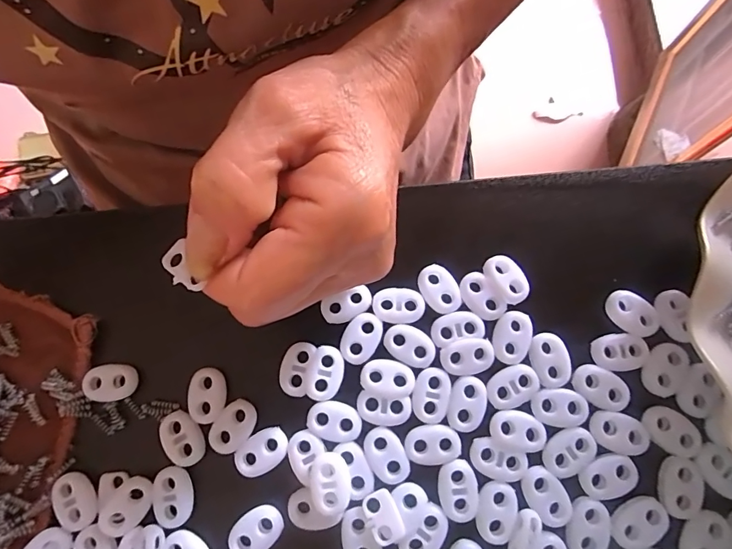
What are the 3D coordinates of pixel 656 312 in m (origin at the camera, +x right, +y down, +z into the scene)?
(0.123, 0.016, 0.186)

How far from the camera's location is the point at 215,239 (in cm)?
13.1

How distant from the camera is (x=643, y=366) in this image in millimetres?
183

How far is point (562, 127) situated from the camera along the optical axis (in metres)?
1.04

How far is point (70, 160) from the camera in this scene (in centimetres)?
36.7

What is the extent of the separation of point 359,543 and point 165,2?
0.22 metres

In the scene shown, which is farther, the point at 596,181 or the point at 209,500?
the point at 596,181

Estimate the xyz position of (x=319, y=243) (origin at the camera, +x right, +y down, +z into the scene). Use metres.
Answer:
(-0.013, -0.009, 0.127)

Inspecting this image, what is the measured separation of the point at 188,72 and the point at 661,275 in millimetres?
230

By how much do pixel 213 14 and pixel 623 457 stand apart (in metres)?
0.24

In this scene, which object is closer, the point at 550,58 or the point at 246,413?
the point at 246,413

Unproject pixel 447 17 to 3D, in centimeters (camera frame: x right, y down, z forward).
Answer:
(3.4, -10.7, 18.3)

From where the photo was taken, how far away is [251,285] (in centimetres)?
12.9

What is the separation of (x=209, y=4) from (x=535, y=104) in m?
1.03

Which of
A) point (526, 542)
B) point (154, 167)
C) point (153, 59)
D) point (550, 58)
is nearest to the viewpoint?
point (526, 542)

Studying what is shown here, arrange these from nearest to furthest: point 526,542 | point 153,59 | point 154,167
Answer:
point 526,542, point 153,59, point 154,167

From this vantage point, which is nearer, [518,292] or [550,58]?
[518,292]

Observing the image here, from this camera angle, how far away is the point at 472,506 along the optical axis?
17.1 cm

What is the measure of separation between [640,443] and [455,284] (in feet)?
0.32

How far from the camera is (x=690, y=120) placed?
2.336 feet

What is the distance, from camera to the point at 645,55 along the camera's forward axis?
100.6 cm

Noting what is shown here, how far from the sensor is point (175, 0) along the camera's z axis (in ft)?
0.56
